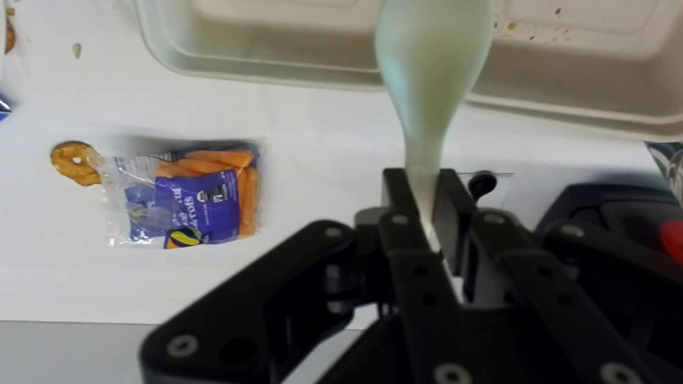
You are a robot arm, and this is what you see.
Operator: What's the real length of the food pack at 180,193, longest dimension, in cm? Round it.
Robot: It comes to about 11 centimetres.
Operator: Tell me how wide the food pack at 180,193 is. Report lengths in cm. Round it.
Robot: 7 centimetres wide.
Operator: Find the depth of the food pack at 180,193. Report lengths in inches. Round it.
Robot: I'd say 12 inches.
